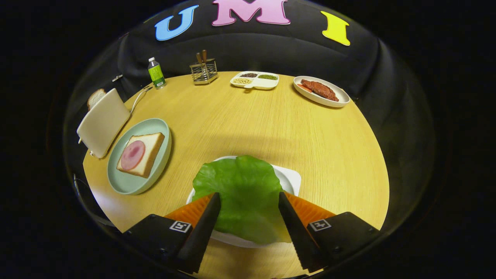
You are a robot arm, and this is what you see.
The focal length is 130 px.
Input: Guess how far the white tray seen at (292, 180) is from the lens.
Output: Maybe 17.5 cm.
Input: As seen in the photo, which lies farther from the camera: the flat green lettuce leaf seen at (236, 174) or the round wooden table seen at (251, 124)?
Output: It would be the round wooden table.
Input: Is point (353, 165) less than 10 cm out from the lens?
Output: no
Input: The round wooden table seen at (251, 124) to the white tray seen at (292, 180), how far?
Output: Roughly 15.7 cm in a straight line.
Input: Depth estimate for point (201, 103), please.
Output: Depth: 33.1 cm.
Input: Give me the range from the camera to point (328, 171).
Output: Its depth is about 19.3 cm.
